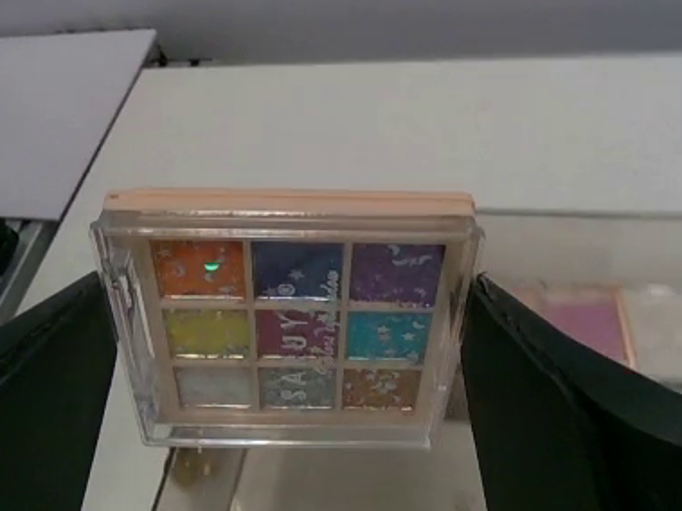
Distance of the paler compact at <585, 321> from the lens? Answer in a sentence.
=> From the viewpoint of this photo, the paler compact at <585, 321> is 0.321 m away.
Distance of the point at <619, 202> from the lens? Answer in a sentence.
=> The camera is separated from the point at <619, 202> by 0.381 m.
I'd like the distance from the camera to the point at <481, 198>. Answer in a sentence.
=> The point at <481, 198> lies at roughly 0.403 m from the camera.
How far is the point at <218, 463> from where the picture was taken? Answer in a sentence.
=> The z-distance from the camera to the point at <218, 463> is 0.329 m.
